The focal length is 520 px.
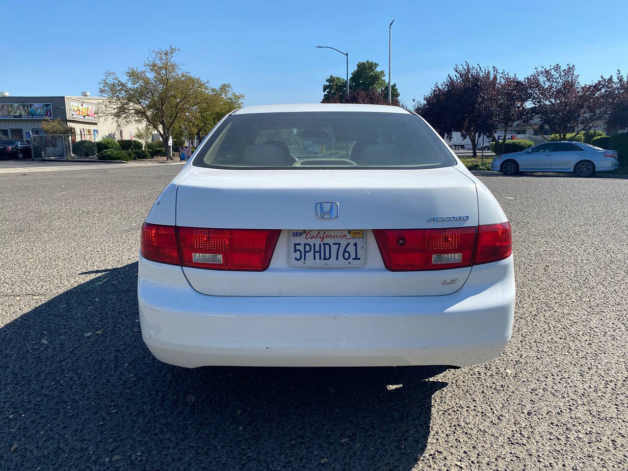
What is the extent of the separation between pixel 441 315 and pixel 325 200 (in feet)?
2.33

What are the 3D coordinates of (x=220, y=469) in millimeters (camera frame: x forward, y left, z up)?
(2270, 405, -1016)

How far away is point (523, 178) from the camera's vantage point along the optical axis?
18016 millimetres

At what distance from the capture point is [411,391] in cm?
299

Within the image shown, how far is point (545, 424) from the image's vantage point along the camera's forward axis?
8.61 feet

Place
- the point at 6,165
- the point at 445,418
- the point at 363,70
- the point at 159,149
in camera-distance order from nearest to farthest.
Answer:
the point at 445,418 < the point at 6,165 < the point at 159,149 < the point at 363,70

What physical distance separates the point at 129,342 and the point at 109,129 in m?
61.6

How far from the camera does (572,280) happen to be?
16.7 ft

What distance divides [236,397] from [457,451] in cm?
121

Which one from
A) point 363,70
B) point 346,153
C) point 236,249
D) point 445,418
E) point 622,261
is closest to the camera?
point 236,249

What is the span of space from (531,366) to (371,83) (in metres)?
77.1

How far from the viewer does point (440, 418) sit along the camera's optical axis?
2.70 m

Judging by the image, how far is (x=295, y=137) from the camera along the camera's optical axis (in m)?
3.46

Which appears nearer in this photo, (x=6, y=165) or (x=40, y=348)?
(x=40, y=348)

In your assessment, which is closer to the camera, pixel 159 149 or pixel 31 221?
pixel 31 221

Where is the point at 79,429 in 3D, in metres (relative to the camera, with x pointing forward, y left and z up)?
(2.57, 1.15, -0.95)

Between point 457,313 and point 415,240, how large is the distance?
0.37m

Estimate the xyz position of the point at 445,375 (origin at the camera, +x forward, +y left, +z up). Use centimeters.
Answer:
(320, -81, -86)

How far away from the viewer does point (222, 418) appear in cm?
268

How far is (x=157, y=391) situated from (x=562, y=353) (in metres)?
2.57

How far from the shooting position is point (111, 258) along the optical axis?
594cm

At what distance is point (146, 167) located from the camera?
31.1 meters
